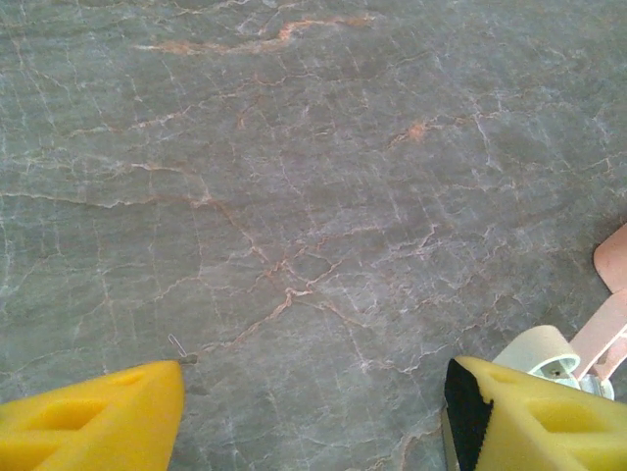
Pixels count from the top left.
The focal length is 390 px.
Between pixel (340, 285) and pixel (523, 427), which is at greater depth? pixel (340, 285)
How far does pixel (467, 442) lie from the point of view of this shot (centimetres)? 8.2 cm
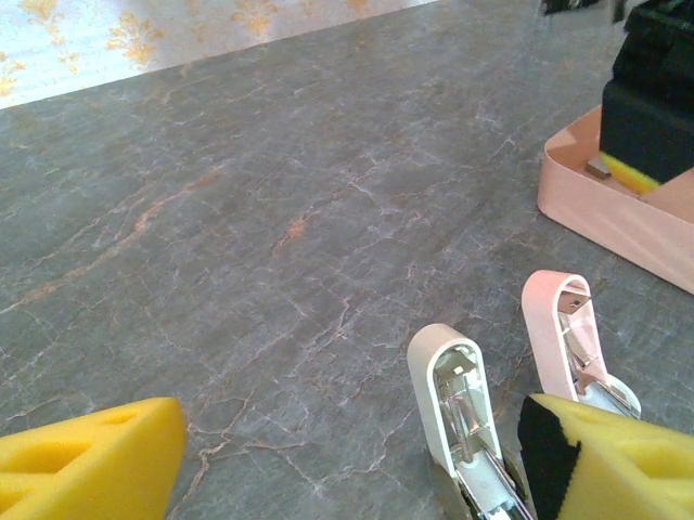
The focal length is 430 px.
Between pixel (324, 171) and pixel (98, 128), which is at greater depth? pixel (98, 128)
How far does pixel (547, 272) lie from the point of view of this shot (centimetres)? 16.9 cm
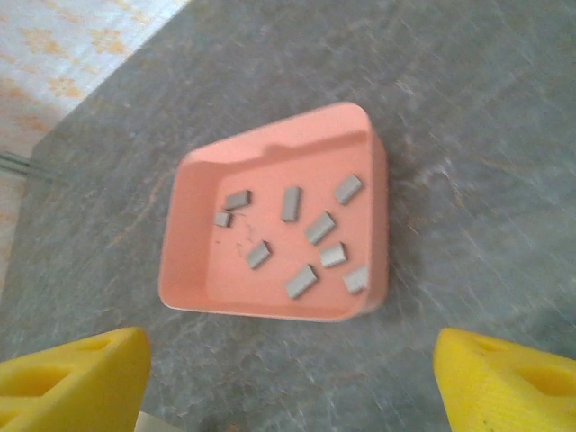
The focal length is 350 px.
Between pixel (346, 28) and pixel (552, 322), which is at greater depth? pixel (346, 28)
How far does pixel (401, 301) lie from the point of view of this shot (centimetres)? 20.9 cm
